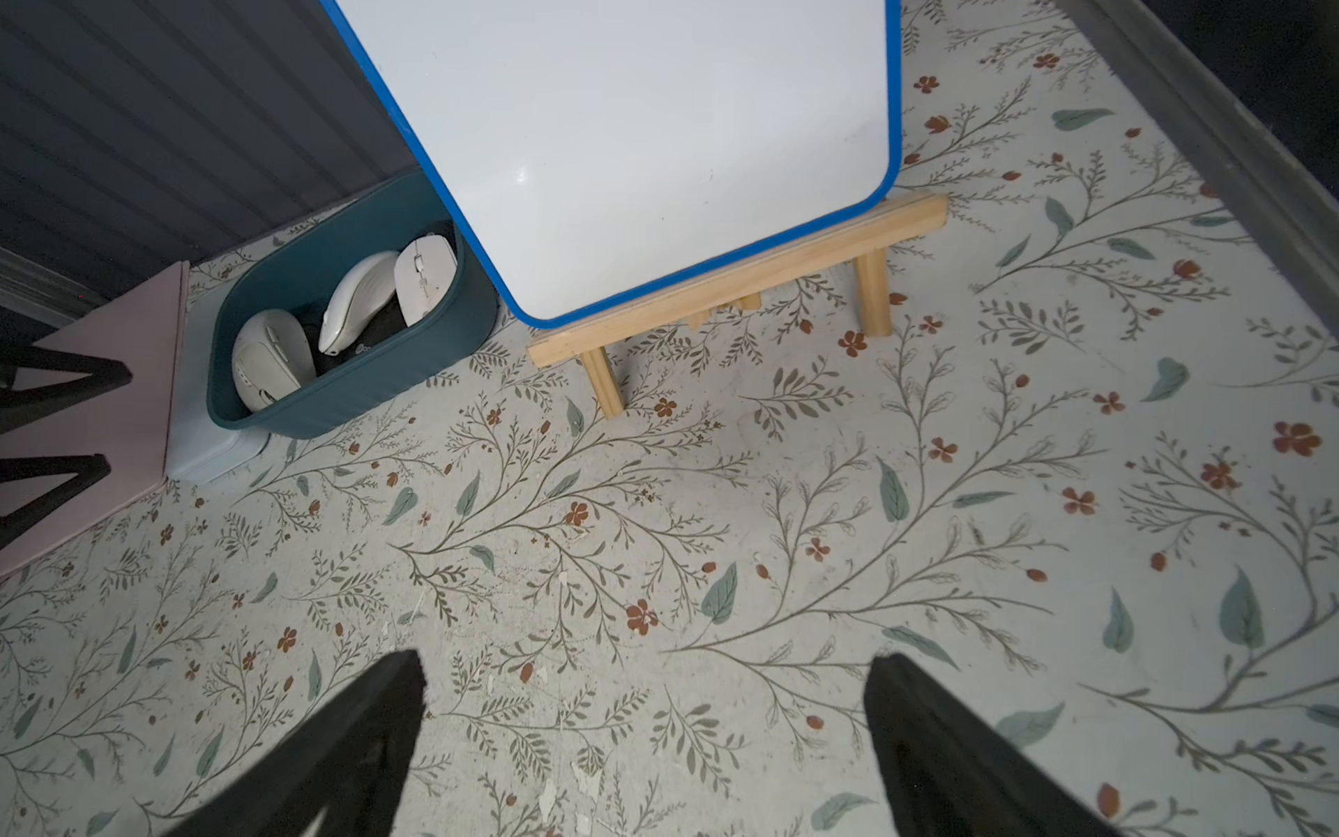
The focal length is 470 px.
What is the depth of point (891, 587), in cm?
24.9
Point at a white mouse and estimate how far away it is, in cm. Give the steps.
Pixel: (365, 291)
Edge pixels: (318, 345), (396, 253)
Size in pixels = sqrt((396 - 318)**2 + (345 - 253)**2) = 121 px
Actual size ~ 10.0 cm
Distance = focal length * actual size / size in pixels = 470 * 10.0 / 121 = 38.8 cm
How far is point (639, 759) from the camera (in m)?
0.256
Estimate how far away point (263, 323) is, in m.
0.386
